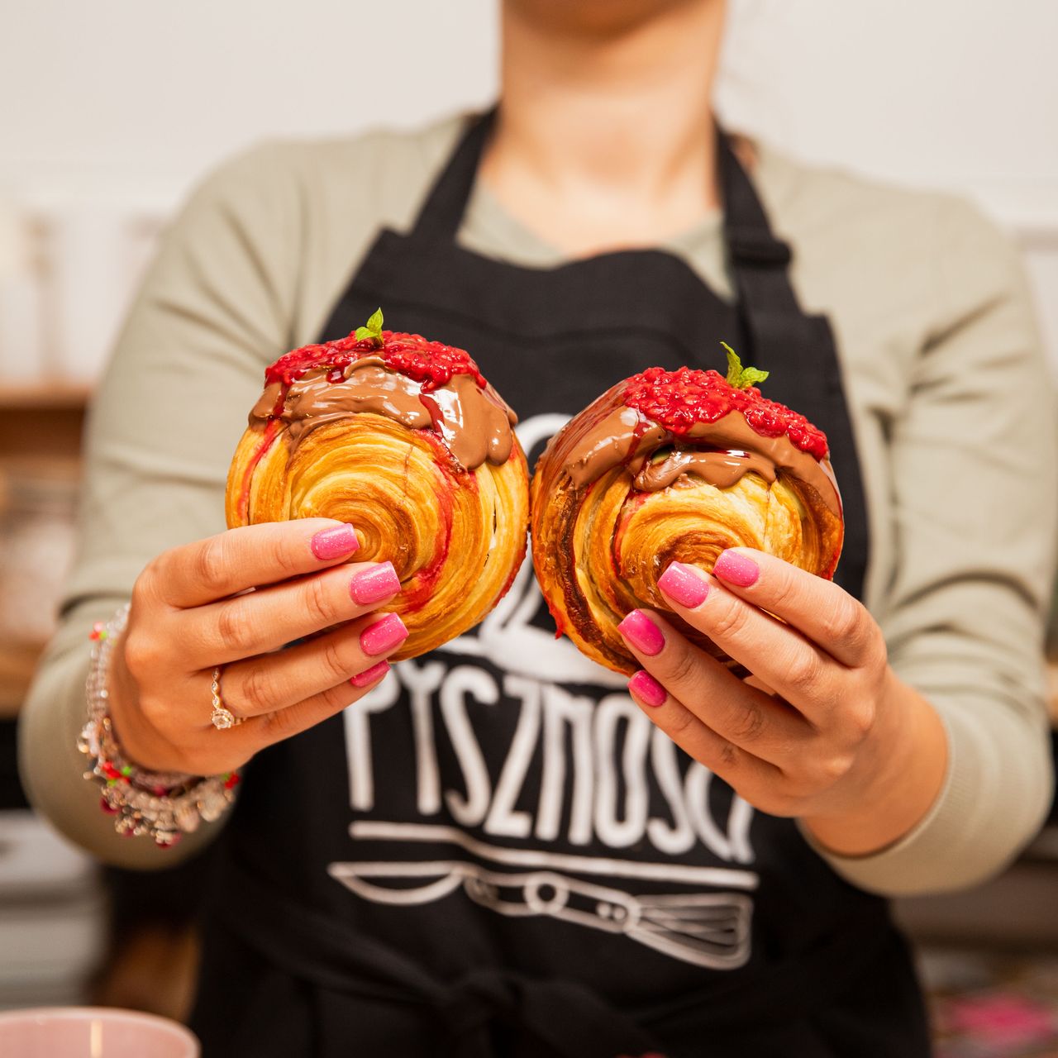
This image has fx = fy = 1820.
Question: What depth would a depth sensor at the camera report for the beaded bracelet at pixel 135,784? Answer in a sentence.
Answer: The depth of the beaded bracelet at pixel 135,784 is 0.616 m.

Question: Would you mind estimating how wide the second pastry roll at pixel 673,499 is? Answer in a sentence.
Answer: Edge to edge, the second pastry roll at pixel 673,499 spans 0.097 m.

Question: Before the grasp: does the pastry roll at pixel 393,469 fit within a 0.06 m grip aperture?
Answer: Nope

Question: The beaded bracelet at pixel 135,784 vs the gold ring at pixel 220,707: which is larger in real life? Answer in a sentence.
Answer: Judging true size, the larger of the gold ring at pixel 220,707 and the beaded bracelet at pixel 135,784 is the beaded bracelet.

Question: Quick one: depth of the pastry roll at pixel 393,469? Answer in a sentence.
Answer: Measured from the camera, the pastry roll at pixel 393,469 is 0.555 m away.

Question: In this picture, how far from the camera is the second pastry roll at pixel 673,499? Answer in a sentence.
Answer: The estimated depth of the second pastry roll at pixel 673,499 from the camera is 0.551 m.

